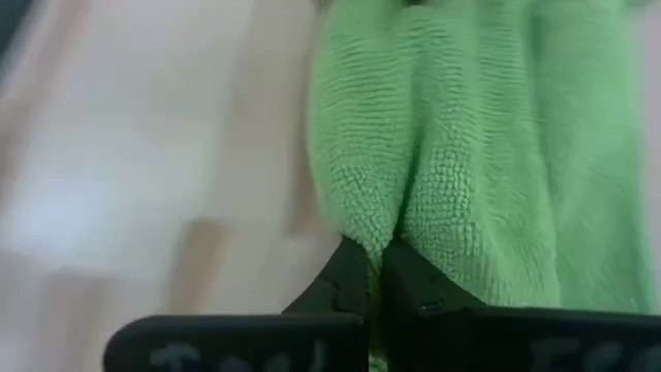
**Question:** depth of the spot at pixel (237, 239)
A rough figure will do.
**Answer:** 11 centimeters

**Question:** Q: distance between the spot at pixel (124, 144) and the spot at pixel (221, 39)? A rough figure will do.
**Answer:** 6 centimeters

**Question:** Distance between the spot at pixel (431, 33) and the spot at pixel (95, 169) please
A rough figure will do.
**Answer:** 13 centimeters

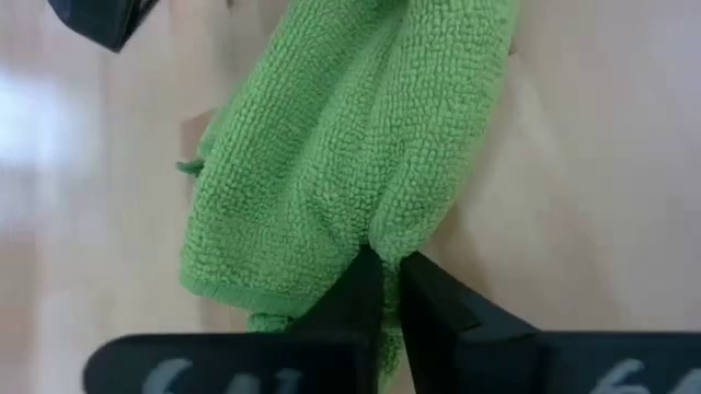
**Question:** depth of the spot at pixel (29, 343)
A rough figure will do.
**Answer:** 15 centimeters

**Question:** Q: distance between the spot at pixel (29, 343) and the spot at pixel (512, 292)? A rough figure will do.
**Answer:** 19 centimeters

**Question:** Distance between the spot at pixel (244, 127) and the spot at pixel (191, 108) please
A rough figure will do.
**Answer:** 6 centimeters

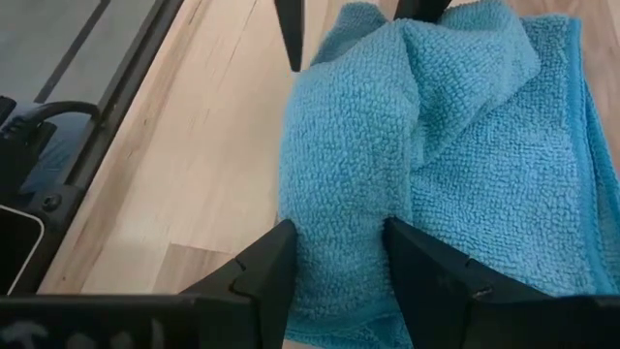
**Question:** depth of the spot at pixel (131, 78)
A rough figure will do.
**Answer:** 19 centimeters

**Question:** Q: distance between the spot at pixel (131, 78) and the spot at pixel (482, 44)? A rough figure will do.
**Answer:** 19 centimeters

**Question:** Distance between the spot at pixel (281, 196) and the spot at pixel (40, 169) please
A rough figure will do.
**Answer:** 12 centimeters

